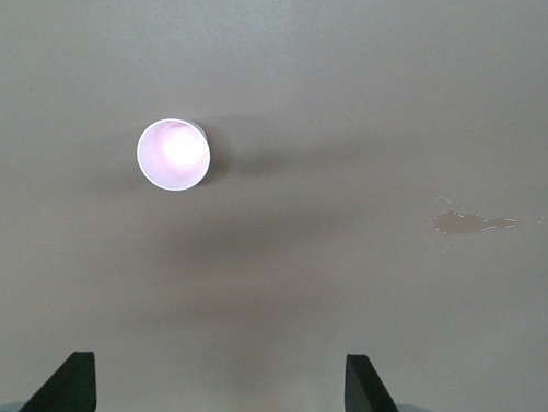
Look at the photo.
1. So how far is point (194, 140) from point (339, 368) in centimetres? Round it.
about 39cm
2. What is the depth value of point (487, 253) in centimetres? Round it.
about 59cm
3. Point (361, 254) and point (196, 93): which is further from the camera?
point (361, 254)
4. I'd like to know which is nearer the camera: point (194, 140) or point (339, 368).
point (194, 140)
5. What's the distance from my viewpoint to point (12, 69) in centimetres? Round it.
about 47cm
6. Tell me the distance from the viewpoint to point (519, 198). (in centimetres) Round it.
about 57cm
